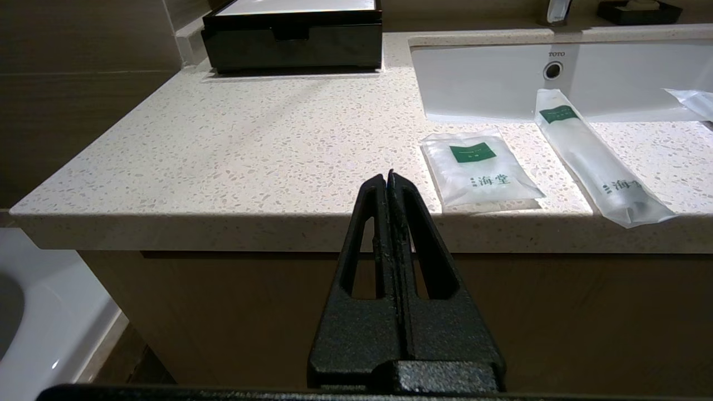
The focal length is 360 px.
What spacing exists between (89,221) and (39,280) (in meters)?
0.382

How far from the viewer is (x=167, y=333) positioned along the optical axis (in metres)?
0.385

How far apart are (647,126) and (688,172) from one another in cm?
7.4

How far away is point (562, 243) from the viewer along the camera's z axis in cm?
25.4

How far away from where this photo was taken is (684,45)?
552 millimetres

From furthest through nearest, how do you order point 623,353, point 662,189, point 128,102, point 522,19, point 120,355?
point 522,19, point 128,102, point 120,355, point 623,353, point 662,189

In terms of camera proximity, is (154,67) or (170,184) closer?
(170,184)

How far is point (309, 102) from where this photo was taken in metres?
0.388

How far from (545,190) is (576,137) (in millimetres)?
67

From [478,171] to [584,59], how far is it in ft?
1.549

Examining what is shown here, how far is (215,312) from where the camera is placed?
0.350 meters

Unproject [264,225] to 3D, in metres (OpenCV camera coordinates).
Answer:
(-0.065, 0.014, 0.258)

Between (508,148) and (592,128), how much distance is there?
0.088 metres

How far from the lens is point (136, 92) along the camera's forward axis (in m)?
0.523

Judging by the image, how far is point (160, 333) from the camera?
38.6 cm

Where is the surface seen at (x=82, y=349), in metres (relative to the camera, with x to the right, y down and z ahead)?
(-0.340, 0.178, 0.446)

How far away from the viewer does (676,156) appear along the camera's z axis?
281 mm

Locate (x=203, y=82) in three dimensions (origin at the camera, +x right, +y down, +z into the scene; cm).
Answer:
(-19.1, -15.4, 44.8)

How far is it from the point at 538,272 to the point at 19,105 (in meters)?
0.737

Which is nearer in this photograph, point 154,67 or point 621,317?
point 621,317

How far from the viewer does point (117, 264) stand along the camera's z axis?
31.5 cm

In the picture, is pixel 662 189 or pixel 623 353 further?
pixel 623 353

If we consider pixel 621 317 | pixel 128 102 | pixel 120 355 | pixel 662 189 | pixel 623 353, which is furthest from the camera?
pixel 128 102
